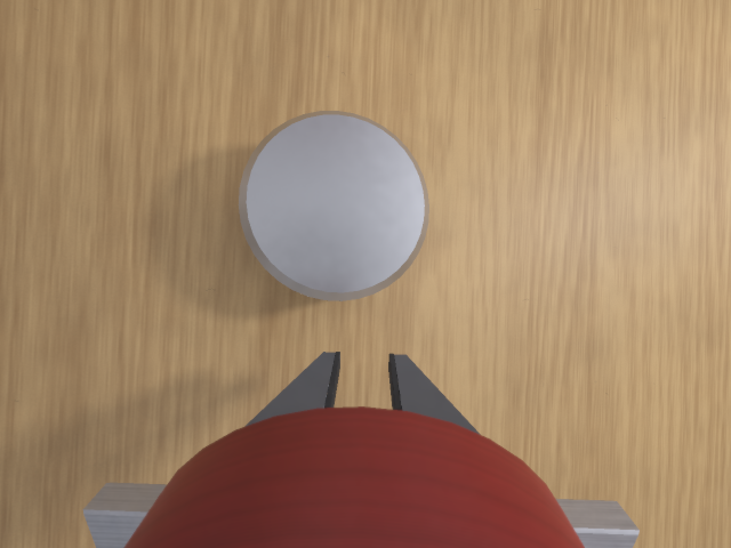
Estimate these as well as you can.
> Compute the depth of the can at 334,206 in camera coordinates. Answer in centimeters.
12.4 centimeters
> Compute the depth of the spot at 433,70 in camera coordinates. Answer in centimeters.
16.9 centimeters
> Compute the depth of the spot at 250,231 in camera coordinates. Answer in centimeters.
11.9 centimeters
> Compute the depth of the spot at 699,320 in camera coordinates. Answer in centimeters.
20.4 centimeters
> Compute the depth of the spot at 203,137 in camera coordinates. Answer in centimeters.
14.7 centimeters
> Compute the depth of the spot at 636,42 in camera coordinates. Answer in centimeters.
19.4 centimeters
